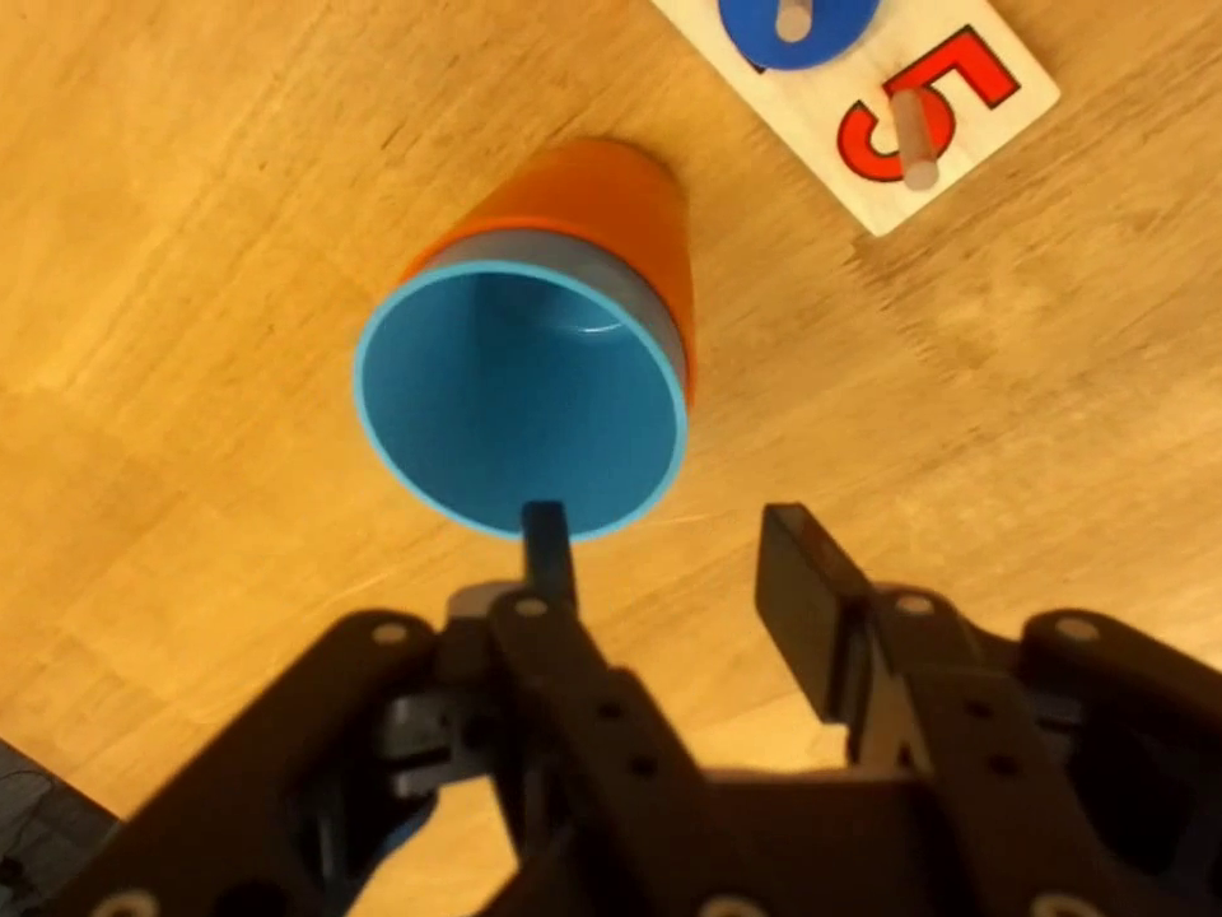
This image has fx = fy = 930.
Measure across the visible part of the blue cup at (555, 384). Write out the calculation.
True size ≈ 8.0 cm
Edge pixels: (354, 384), (685, 384)
Size in the image = 685 - 354 = 331 px
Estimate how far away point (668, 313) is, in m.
0.220
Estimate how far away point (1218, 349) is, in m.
0.266
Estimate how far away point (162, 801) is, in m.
0.089
